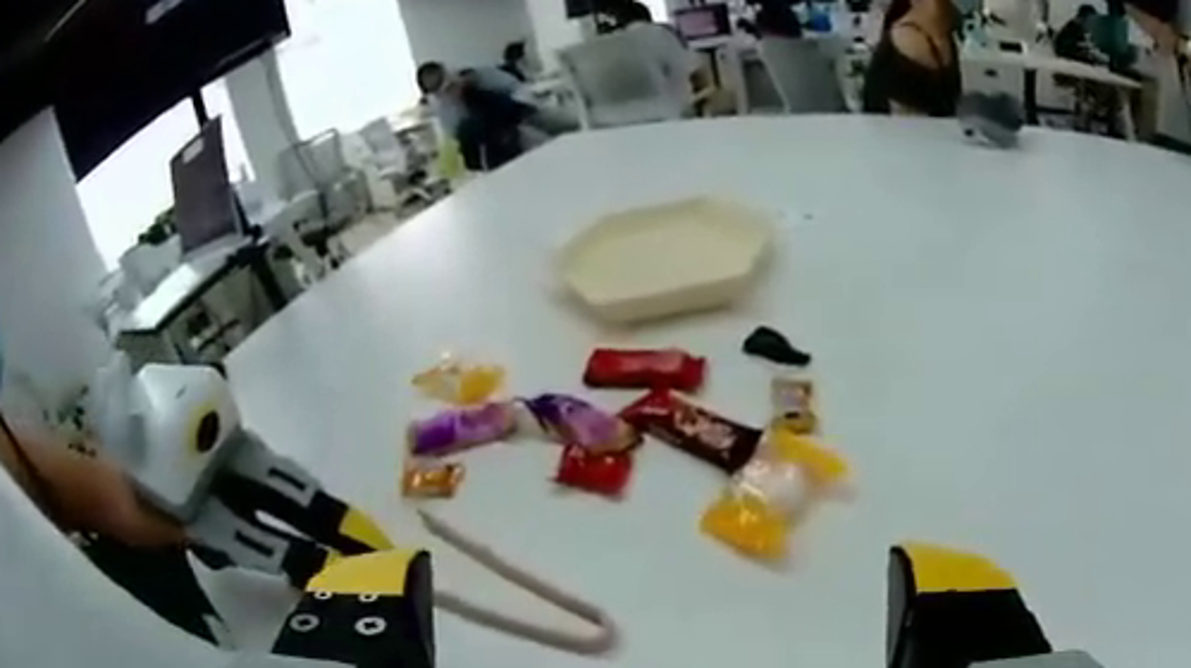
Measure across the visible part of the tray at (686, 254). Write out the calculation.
Actual size ≈ 19.7 cm
Edge pixels: (565, 278), (772, 240)
Size in the image = √((772 − 565)² + (278 − 240)²) = 210 px
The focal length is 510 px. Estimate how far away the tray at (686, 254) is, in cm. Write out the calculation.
Depth = focal length × actual size ÷ size in the image = 510 × 19.7 ÷ 210 = 47.8 cm
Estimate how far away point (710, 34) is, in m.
2.602
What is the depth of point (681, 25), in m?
2.590
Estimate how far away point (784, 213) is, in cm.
55.3
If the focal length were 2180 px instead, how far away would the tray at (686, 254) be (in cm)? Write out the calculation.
Depth = focal length × actual size ÷ size in the image = 2180 × 19.7 ÷ 210 = 204.5 cm
